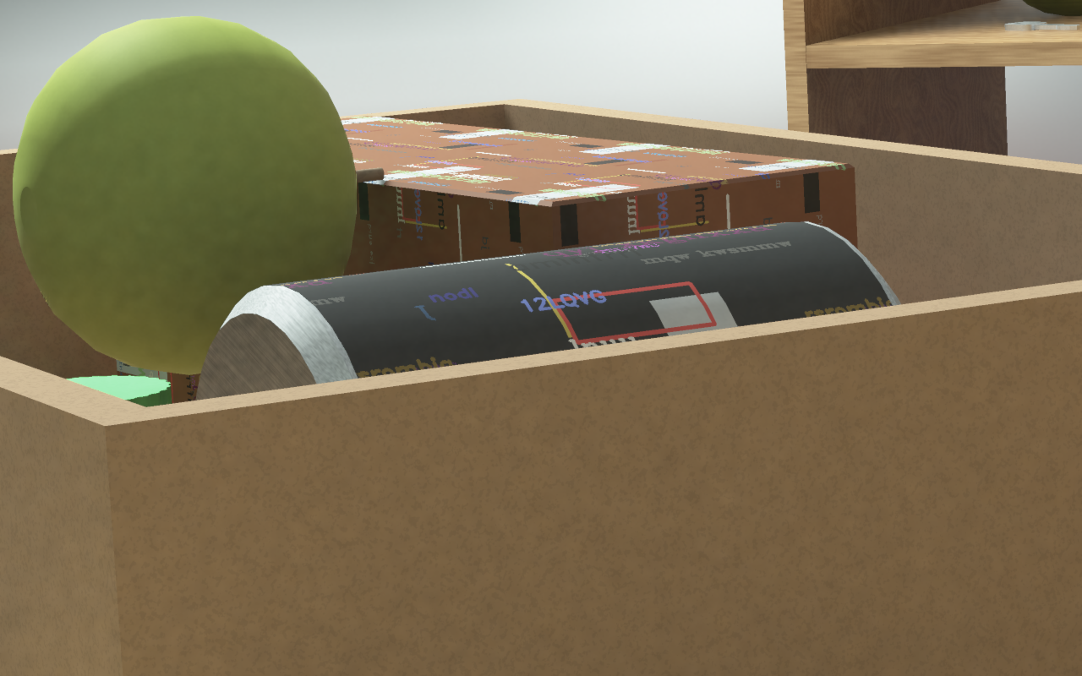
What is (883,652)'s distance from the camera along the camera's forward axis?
1.767 feet

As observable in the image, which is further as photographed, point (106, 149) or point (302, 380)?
point (106, 149)

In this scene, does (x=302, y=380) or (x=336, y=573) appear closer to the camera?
(x=336, y=573)

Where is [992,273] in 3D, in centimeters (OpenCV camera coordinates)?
(9.2, -1.3, 73.0)

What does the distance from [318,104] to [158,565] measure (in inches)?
8.41

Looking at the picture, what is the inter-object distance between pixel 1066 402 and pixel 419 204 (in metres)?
0.189

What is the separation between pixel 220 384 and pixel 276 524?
0.378ft

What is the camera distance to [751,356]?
0.522m

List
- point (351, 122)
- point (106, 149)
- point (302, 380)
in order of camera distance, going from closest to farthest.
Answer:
point (302, 380), point (106, 149), point (351, 122)

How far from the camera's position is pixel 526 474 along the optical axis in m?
0.507

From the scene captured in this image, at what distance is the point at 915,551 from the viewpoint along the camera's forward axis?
0.539 meters

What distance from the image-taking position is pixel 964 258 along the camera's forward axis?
73.8cm

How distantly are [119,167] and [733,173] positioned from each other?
119mm

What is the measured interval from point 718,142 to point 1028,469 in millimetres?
283

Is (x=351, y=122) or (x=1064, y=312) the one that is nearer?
(x=1064, y=312)

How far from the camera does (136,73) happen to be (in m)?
0.670

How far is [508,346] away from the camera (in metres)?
0.577

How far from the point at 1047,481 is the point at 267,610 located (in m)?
0.130

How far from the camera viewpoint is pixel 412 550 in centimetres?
50.0

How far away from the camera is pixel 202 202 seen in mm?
662

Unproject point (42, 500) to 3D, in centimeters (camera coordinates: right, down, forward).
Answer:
(-7.0, 2.3, 50.2)

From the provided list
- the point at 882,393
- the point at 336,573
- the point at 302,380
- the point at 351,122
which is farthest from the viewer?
the point at 351,122

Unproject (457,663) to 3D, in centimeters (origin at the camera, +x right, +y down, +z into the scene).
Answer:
(-1.2, 4.6, 50.5)
